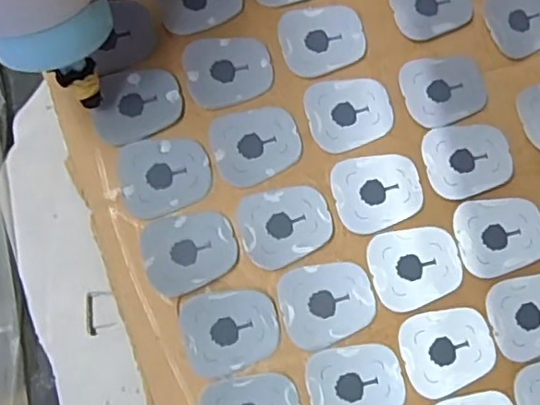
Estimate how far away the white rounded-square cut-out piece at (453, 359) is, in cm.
23.7
